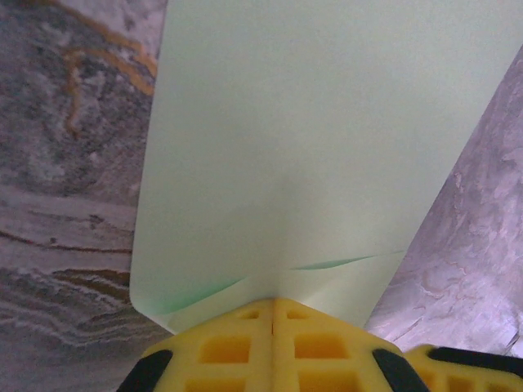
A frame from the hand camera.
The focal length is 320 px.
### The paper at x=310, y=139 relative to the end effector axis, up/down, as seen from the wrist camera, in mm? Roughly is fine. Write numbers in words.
fifty-two millimetres up

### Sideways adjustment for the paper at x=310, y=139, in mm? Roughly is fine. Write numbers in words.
nine millimetres right

